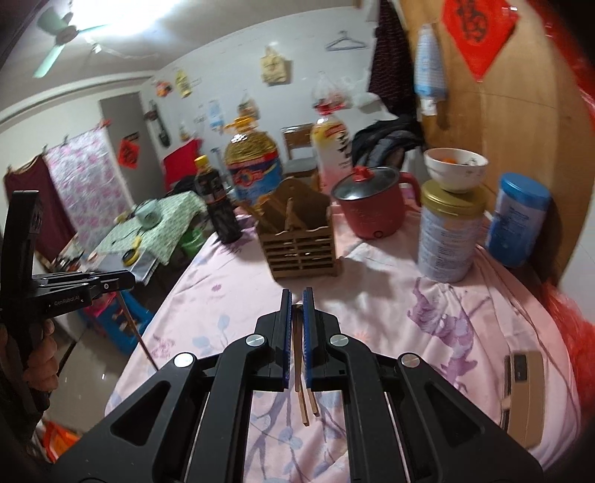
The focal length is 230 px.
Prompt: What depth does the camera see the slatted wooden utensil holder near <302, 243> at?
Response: 44 centimeters from the camera.

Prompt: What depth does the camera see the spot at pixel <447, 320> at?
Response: 31 centimeters from the camera.

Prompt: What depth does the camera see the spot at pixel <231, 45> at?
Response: 187 centimeters from the camera.

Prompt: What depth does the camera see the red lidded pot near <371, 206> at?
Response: 47 centimeters from the camera.

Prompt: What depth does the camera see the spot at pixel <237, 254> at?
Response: 62 centimeters from the camera.

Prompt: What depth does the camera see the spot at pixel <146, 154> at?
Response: 248 centimeters from the camera.

